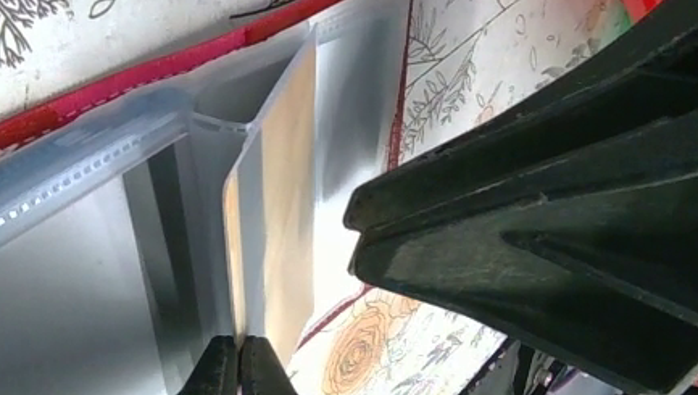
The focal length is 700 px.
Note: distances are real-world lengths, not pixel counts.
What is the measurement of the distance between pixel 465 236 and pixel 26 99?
94 millimetres

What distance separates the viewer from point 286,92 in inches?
5.37

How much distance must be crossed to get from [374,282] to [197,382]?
65mm

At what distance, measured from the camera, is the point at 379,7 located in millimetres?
174

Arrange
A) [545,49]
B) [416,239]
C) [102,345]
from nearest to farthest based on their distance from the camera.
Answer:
[102,345]
[416,239]
[545,49]

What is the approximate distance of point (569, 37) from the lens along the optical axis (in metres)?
0.305

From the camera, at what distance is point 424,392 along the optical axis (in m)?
0.327

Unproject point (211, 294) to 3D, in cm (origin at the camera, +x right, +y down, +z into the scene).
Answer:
(-2.8, 2.0, 14.0)

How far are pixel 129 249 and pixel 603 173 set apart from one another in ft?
0.306

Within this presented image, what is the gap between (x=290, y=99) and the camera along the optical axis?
0.139 meters

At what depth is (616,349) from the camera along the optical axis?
0.168 meters

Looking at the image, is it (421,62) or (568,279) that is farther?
(421,62)

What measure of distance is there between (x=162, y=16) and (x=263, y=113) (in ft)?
0.087

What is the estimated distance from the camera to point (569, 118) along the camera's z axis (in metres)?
0.170

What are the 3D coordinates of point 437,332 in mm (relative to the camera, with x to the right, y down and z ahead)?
(38, 60, 311)

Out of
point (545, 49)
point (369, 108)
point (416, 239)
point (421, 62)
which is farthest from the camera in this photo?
point (545, 49)

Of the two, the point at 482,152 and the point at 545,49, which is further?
the point at 545,49

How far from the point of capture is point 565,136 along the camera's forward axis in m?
0.172

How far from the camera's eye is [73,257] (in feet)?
0.366

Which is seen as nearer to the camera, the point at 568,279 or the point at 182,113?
the point at 182,113

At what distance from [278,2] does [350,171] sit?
5.0cm

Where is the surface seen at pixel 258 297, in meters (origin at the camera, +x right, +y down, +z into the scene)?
(-0.020, 0.021, 0.146)

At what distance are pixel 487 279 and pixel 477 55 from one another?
0.332ft
